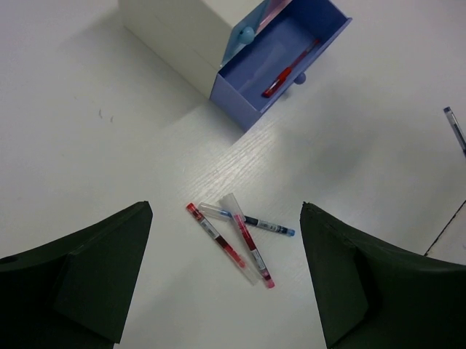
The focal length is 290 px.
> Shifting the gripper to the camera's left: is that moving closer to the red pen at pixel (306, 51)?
no
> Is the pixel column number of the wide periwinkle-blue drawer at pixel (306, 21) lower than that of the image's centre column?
no
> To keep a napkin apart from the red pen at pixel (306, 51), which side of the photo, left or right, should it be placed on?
left
